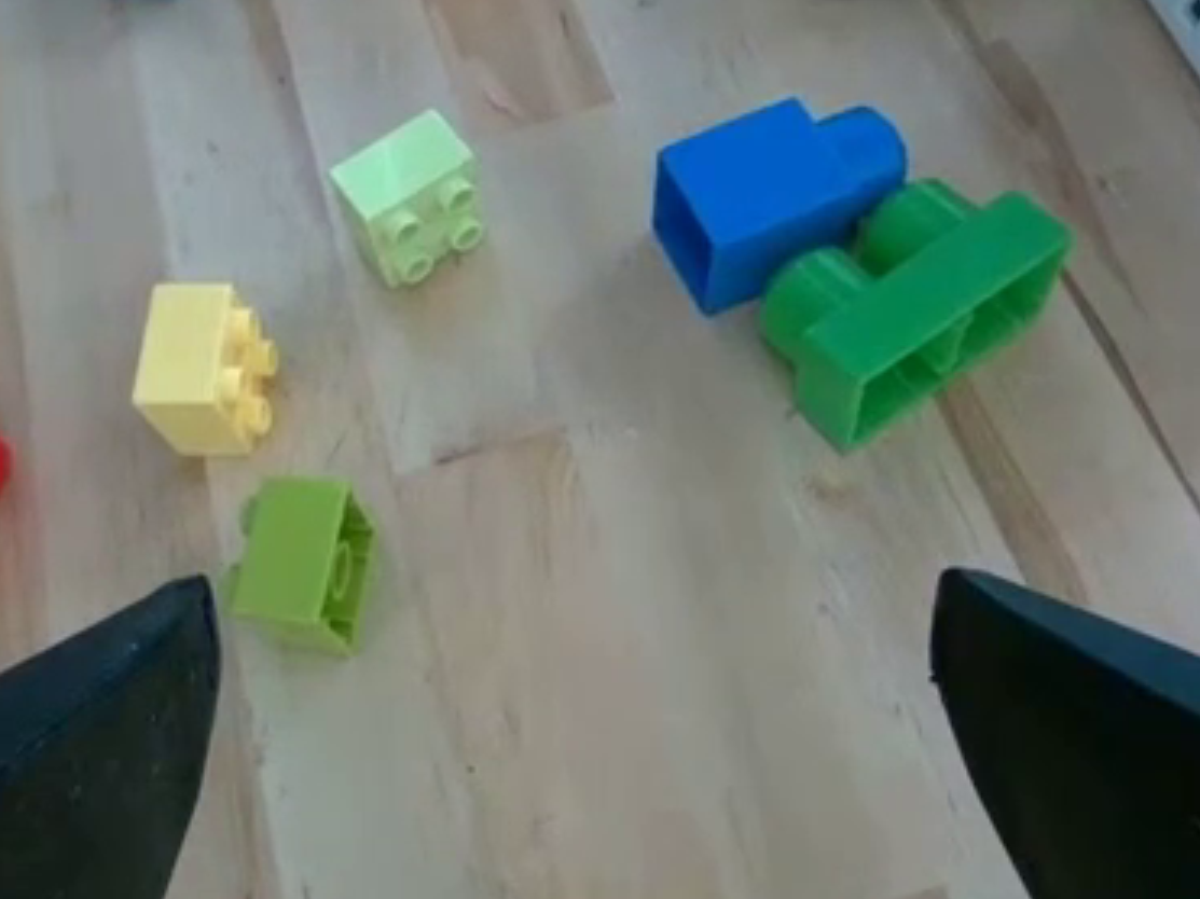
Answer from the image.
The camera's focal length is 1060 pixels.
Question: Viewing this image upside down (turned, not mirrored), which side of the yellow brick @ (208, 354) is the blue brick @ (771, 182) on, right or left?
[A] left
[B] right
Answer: [A]

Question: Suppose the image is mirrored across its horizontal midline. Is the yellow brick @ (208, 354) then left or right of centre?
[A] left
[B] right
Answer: [A]

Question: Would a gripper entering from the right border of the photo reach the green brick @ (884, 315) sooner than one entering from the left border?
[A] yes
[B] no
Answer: [A]

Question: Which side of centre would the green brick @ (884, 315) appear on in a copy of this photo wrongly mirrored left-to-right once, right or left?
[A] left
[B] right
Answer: [A]

